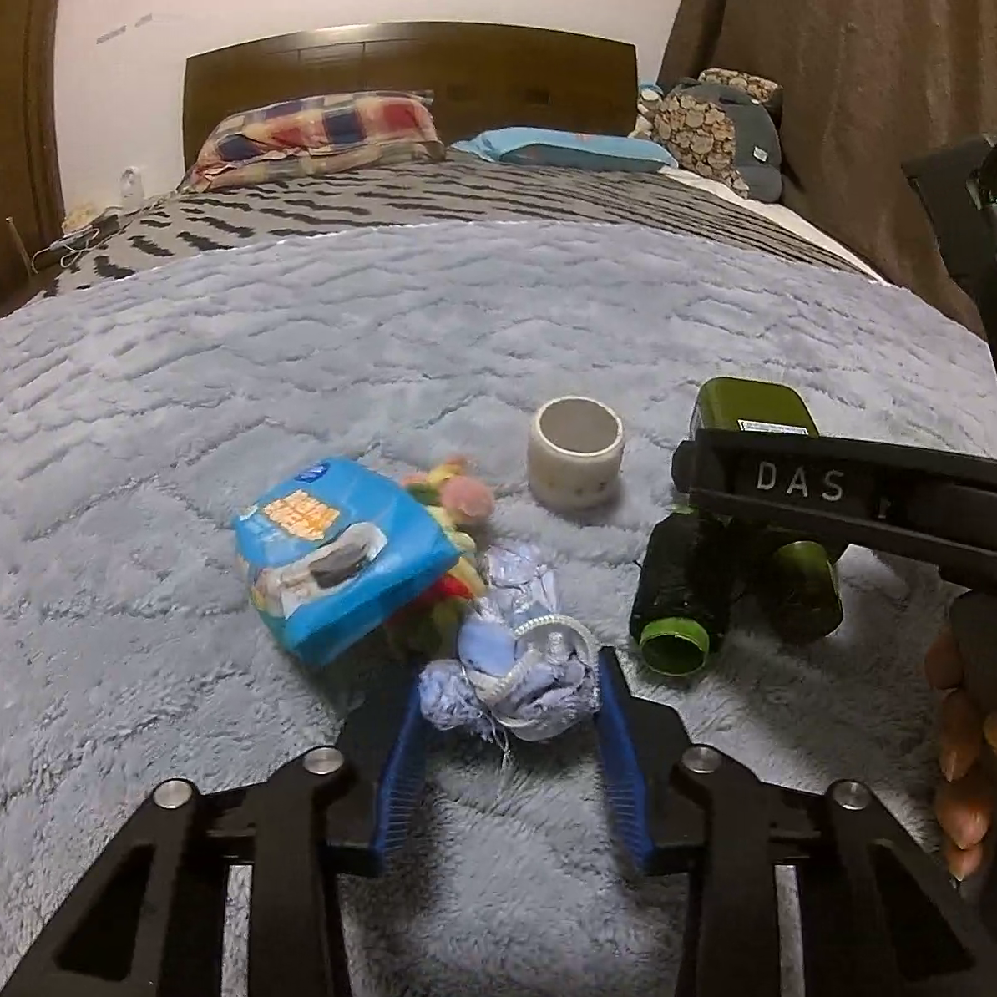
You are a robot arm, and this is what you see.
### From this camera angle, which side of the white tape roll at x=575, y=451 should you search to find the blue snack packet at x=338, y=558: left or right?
Left

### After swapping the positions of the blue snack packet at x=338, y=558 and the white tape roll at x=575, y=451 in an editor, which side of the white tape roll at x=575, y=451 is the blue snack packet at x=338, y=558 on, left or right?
Right

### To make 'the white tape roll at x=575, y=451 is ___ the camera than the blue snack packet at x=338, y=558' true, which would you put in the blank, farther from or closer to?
Farther from

